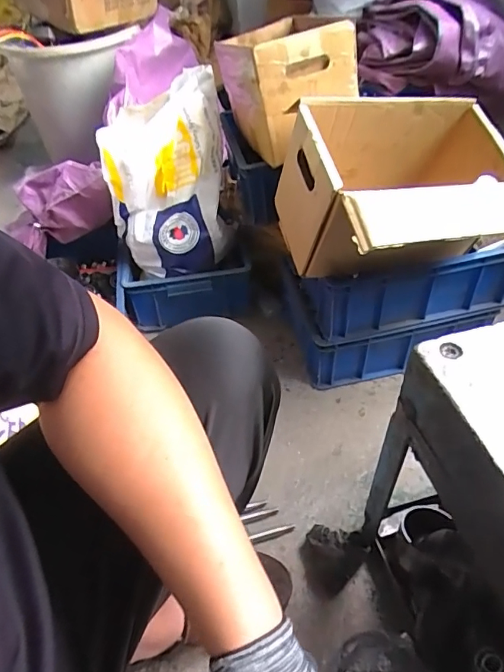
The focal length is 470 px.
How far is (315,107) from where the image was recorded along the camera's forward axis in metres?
0.749

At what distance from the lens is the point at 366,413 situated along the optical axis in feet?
3.046

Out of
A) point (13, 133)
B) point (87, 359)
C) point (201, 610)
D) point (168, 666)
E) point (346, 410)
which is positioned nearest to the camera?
point (201, 610)

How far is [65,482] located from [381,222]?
1.885 ft

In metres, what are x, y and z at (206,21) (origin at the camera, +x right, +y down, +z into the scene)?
(-0.154, -1.065, 1.599)

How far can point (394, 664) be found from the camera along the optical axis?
61.5 centimetres

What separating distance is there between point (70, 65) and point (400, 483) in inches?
49.09

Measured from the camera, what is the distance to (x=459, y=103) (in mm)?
756

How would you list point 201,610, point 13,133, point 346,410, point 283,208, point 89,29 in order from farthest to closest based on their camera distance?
point 13,133
point 89,29
point 346,410
point 283,208
point 201,610

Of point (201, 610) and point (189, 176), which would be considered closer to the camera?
point (201, 610)

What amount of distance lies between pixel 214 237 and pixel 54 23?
2.457 ft

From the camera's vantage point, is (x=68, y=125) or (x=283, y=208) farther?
(x=68, y=125)

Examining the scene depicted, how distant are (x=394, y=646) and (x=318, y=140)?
67.8 cm

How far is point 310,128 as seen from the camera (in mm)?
700

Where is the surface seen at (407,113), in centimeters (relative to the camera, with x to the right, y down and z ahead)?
(24.6, -35.1, 74.8)

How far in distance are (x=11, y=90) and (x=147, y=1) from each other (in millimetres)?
966

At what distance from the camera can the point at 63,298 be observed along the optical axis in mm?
321

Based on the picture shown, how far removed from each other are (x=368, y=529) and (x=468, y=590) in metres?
0.167

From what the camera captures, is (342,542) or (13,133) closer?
(342,542)

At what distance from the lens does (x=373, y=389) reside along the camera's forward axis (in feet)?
3.166

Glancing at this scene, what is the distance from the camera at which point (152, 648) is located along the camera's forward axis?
61.2cm

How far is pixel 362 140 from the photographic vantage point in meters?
0.787

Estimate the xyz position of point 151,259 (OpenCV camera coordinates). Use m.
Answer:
(-0.219, -0.167, 1.037)
